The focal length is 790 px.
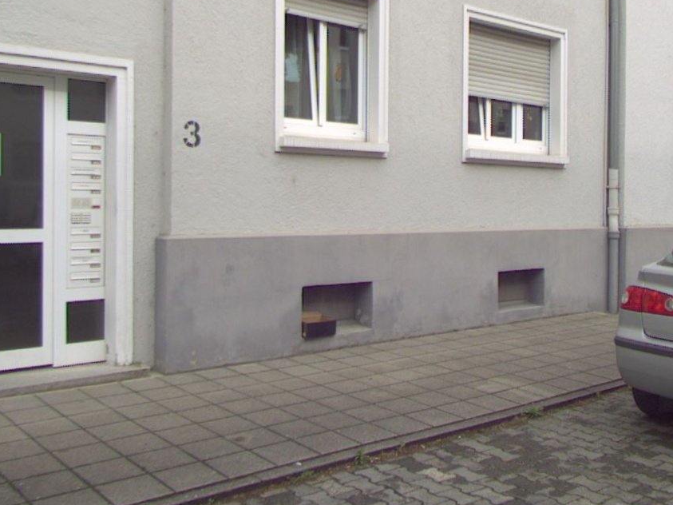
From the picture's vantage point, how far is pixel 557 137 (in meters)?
9.43

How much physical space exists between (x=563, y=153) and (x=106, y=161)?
17.8ft

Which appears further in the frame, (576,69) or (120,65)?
(576,69)

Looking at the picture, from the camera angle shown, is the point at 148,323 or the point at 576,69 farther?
the point at 576,69

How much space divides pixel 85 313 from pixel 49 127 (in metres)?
1.38

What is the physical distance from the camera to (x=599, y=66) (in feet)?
32.0

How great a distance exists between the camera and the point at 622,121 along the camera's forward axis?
9.92 meters

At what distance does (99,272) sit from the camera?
6.27m

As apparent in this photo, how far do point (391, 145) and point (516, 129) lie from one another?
2214mm

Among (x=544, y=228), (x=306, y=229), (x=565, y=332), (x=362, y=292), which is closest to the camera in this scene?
(x=306, y=229)

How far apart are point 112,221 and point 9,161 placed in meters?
0.84

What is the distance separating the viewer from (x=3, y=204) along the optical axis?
5.83 meters

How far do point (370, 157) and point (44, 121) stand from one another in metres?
2.94

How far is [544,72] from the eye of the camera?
30.7ft

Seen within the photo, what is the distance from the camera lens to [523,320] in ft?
28.9

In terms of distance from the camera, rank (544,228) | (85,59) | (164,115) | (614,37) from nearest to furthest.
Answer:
(85,59) < (164,115) < (544,228) < (614,37)

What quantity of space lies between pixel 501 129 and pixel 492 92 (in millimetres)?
1302

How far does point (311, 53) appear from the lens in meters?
7.37

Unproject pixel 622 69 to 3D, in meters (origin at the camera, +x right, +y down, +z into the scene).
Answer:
(3.66, -2.25, 9.88)

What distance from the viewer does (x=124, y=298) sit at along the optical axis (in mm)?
6190

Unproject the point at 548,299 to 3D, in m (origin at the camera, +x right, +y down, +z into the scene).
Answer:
(2.48, 0.52, 9.18)

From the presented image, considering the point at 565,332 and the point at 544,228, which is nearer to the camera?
the point at 565,332

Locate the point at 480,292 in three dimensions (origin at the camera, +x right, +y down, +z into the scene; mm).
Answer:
(1532, 400, 8414)
